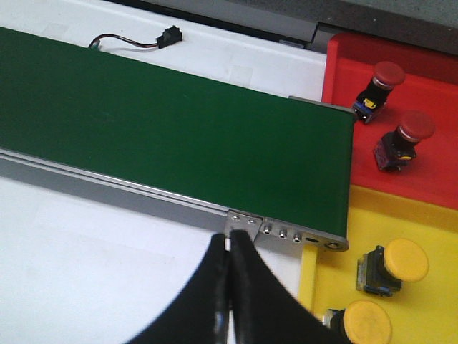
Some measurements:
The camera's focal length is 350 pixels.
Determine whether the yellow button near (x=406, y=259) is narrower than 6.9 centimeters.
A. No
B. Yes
B
